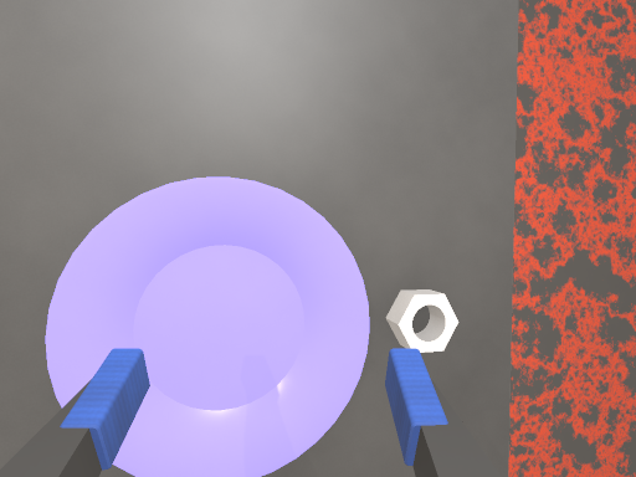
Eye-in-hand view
remaining stroke from the gripper tips to the plate at pixel (215, 324): 2.8 inches
required lateral move for the nut at pixel (435, 326): right
lateral correction for the plate at pixel (215, 324): left
the spot at pixel (334, 442) left/right of gripper: right
the spot at pixel (314, 77) left or right of hand: right
the spot at pixel (462, 268) lateral offset from jaws: 4.2 inches to the right
